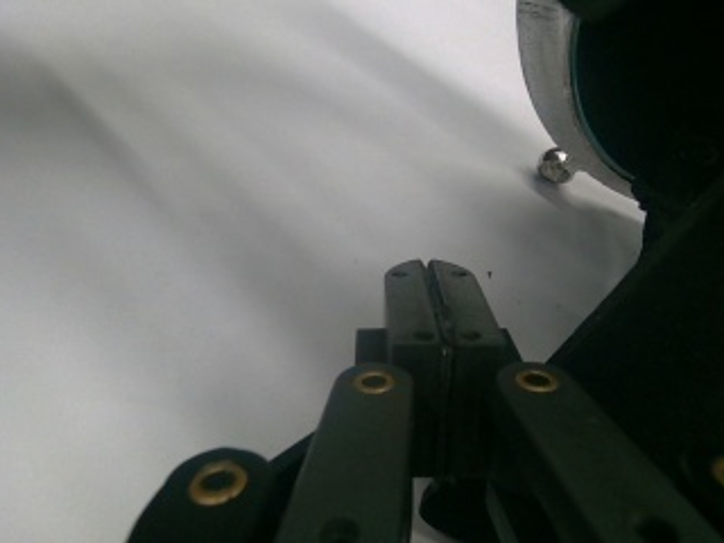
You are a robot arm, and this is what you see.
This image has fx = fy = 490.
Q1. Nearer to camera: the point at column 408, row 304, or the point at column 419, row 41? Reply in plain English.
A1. Between the point at column 408, row 304 and the point at column 419, row 41, the one more in the foreground is the point at column 408, row 304.

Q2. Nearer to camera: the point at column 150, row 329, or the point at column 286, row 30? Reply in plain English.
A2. Between the point at column 150, row 329 and the point at column 286, row 30, the one more in the foreground is the point at column 150, row 329.

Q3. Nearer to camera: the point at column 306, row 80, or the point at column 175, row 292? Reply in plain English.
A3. Between the point at column 306, row 80 and the point at column 175, row 292, the one more in the foreground is the point at column 175, row 292.

